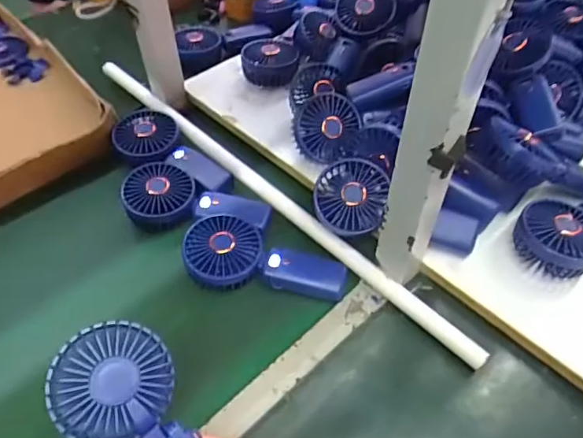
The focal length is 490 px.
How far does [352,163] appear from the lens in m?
0.553

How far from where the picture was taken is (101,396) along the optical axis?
335 millimetres

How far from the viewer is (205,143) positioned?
0.651 metres

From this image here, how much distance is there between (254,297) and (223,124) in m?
0.281

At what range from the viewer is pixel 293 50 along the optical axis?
0.719 meters

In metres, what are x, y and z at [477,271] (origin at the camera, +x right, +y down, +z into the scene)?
(0.222, 0.062, 0.582)

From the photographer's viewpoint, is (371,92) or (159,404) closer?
(159,404)

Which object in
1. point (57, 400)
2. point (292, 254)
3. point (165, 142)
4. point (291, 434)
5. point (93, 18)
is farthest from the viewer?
point (93, 18)

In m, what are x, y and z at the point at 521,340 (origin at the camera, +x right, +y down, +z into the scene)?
(0.228, 0.121, 0.484)

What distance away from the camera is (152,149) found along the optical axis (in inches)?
25.58

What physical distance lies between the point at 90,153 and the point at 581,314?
26.64 inches

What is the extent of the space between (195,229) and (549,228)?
376 millimetres

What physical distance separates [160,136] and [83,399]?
0.397 meters

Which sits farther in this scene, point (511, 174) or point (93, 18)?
point (93, 18)

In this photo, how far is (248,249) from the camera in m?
0.540

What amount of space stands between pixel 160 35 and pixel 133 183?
20.8 centimetres

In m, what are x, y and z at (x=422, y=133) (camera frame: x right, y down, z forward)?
(0.100, -0.065, 0.372)

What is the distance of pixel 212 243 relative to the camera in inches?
21.26

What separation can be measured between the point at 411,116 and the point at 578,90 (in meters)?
0.367

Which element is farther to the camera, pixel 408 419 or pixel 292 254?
pixel 292 254

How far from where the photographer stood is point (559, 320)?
684mm

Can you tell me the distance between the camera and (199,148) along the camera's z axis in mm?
648

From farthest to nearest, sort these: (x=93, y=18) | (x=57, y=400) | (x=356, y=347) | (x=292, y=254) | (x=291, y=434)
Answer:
(x=93, y=18), (x=292, y=254), (x=356, y=347), (x=291, y=434), (x=57, y=400)
